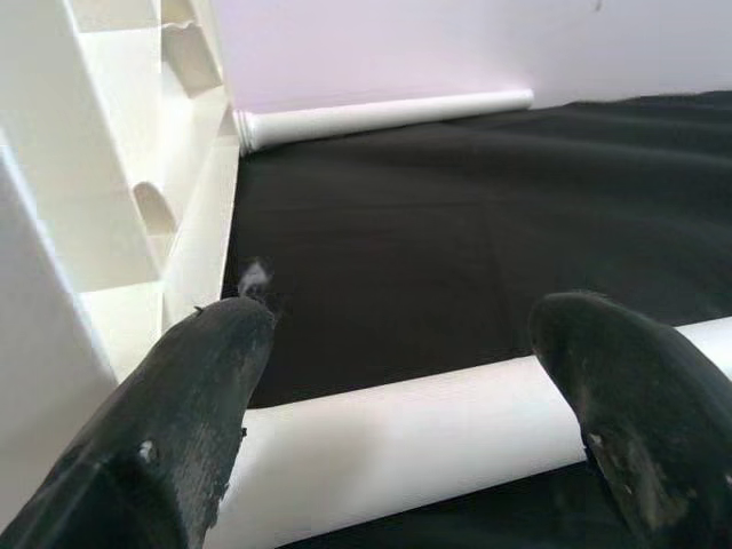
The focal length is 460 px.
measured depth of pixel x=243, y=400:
8.3 centimetres
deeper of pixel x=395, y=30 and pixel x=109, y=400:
pixel x=395, y=30
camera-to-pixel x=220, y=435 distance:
7.2 centimetres
